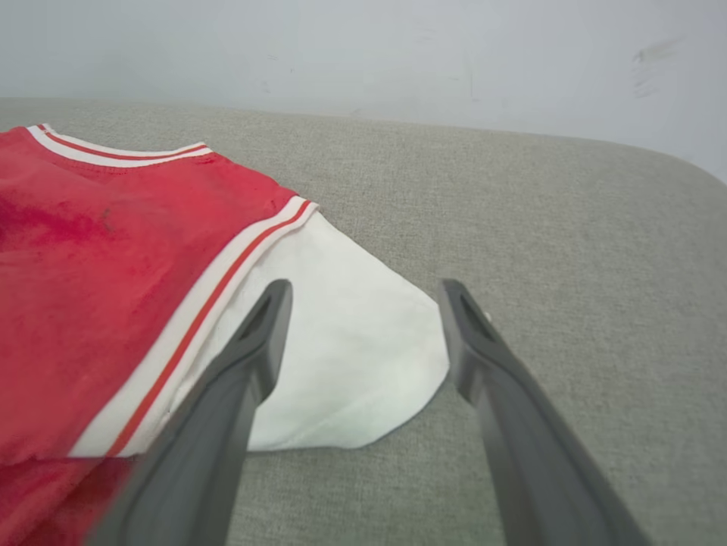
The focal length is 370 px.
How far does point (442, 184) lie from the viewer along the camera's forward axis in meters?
0.250

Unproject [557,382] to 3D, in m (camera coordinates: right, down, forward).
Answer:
(0.086, 0.048, 0.163)

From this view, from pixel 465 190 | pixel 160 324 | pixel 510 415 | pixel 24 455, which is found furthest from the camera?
pixel 465 190

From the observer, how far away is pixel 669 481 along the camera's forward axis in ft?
0.457

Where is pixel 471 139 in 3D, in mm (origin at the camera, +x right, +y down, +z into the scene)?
(89, -111, 306)

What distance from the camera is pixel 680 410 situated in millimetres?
157

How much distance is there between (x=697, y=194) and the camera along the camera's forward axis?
0.898ft

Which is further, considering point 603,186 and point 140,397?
point 603,186

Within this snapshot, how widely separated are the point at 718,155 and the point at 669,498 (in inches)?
22.31

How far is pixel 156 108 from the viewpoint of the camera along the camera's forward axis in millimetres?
328

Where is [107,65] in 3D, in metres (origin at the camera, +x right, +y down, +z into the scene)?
(-0.354, -0.287, 0.492)

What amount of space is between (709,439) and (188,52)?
608 millimetres

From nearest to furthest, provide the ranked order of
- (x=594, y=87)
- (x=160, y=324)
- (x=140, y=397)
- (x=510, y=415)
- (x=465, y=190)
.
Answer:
(x=510, y=415) → (x=140, y=397) → (x=160, y=324) → (x=465, y=190) → (x=594, y=87)

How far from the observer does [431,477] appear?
13.8 cm

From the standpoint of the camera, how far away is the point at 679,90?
17.03 inches

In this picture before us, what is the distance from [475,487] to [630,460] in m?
0.065

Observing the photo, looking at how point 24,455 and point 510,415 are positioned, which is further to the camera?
point 24,455

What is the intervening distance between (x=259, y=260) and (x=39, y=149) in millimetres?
203

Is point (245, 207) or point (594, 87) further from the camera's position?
point (594, 87)

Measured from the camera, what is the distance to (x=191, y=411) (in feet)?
0.218

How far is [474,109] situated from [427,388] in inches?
17.28

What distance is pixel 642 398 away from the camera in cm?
16.0

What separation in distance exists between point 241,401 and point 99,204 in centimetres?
16.0
